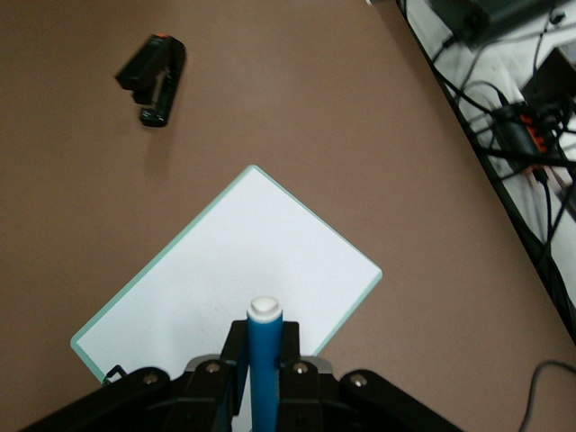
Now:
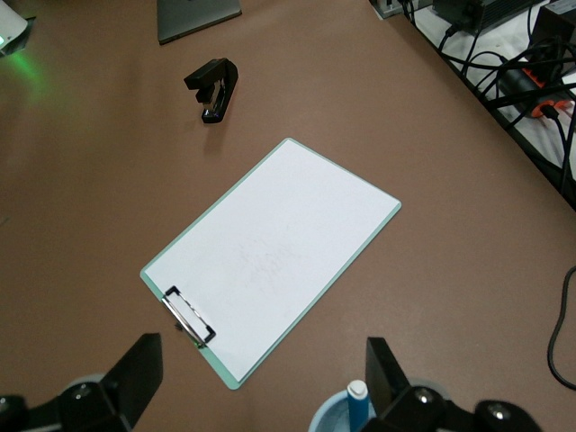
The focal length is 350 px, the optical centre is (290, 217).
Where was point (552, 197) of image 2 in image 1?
[531, 278]
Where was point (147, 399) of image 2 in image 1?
on the gripper
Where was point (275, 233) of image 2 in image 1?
[240, 300]
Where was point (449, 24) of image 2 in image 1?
[446, 29]
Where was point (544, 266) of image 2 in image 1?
[516, 359]
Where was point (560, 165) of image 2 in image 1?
[540, 237]
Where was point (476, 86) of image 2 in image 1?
[468, 122]
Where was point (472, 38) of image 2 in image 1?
[469, 53]
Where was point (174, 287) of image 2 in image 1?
[117, 367]
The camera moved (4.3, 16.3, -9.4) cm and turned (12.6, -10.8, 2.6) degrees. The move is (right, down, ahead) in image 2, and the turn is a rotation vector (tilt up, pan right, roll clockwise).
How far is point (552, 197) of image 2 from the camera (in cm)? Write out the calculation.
Same point in image 1: (531, 278)
Lens distortion: small
With the camera's turn undone = (531, 278) rotated by (-12.6, 10.8, -2.6) degrees = (673, 366)
Parallax in y = 366 − 197 = 169 px
Pixels from centre = 366 − 217 = 149 px
Depth = (focal length × move down − pixels from centre × move ahead) ÷ parallax = (350 × 16.3 − 149 × (-9.4)) ÷ 169 = (5705 − (-1400.6)) ÷ 169 = 7105.6 ÷ 169 = 42.0 cm
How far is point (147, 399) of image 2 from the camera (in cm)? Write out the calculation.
Same point in image 1: it moves with the camera, so can't triangulate
Depth ≈ 13.4 cm
